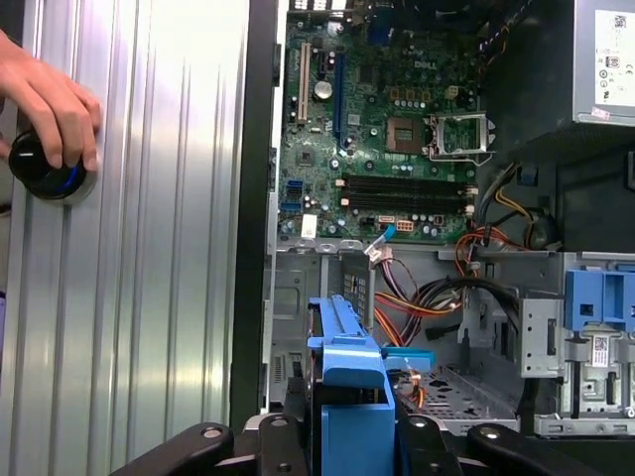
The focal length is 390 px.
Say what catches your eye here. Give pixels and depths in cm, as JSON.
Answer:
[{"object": "black knob", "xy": [41, 169], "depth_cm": 37.8}]

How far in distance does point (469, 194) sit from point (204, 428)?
1.324ft

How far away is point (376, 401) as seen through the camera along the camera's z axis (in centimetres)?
11.6

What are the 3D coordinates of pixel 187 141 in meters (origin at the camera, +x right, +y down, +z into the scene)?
(-0.147, -0.115, 0.440)

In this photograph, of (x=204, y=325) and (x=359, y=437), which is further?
(x=204, y=325)

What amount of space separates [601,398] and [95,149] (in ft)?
1.69

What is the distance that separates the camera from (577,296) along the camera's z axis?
29.3 cm

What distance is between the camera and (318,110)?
0.44 meters

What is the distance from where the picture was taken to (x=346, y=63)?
1.444 feet

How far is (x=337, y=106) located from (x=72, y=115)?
266 millimetres

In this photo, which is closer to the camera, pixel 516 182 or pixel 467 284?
pixel 467 284

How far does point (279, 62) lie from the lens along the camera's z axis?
281mm

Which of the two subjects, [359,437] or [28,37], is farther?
[28,37]

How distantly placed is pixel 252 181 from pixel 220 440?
0.652ft

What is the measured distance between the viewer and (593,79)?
0.31 m

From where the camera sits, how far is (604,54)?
0.32m

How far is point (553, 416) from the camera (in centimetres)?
30.0

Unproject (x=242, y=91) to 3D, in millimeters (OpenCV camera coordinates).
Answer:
(-86, -173, 447)
